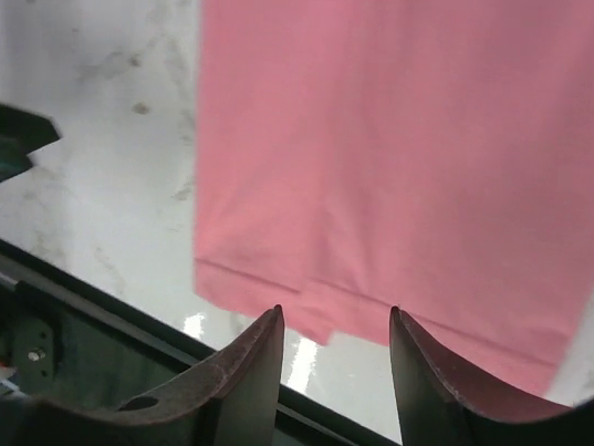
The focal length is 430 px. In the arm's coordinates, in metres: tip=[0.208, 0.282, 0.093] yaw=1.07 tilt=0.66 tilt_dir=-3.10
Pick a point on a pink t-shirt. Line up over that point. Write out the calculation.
Pink t-shirt: pixel (433, 153)
Where the gripper would land: (397, 253)
Gap right in the image ≈ 0.016 m
Gap up in the image ≈ 0.051 m
Image right, in the arm's axes = (cos(yaw), sin(yaw)) = (cos(1.07), sin(1.07)) = (0.480, 0.877)
Image up, in the arm's axes = (-sin(yaw), cos(yaw)) = (-0.877, 0.480)
Move = gap right × image right + gap up × image up = 0.016 × (0.480, 0.877) + 0.051 × (-0.877, 0.480) = (-0.037, 0.039) m
Goal = tip + move = (0.208, 0.282) + (-0.037, 0.039) = (0.171, 0.321) m
Distance to move = √((-0.037)² + 0.039²) = 0.054 m
Lined up before moving (within 0.02 m)? 0.054 ≥ 0.02, so no
